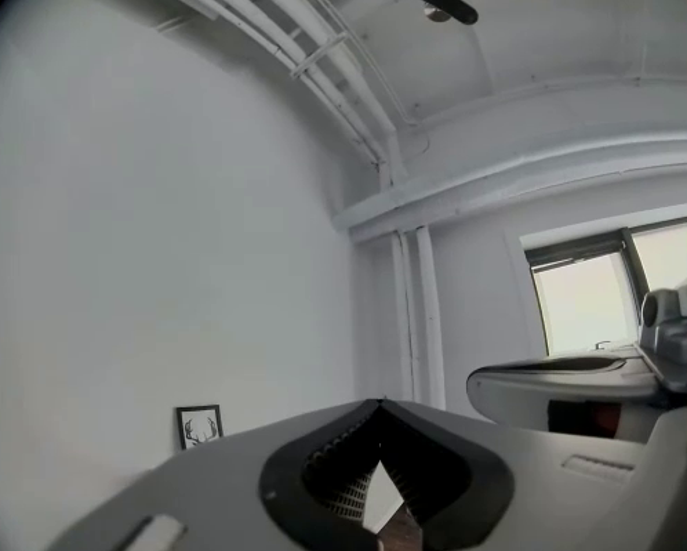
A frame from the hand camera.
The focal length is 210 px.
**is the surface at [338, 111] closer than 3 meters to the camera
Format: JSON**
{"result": true}

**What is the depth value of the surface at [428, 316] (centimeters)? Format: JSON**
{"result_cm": 118.3}

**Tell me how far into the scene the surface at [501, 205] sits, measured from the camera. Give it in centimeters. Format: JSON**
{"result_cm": 122.0}

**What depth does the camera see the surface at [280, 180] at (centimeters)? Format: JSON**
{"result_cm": 117.3}

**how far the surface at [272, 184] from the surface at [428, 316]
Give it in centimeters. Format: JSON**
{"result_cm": 118.3}

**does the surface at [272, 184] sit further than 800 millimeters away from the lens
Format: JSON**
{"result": true}

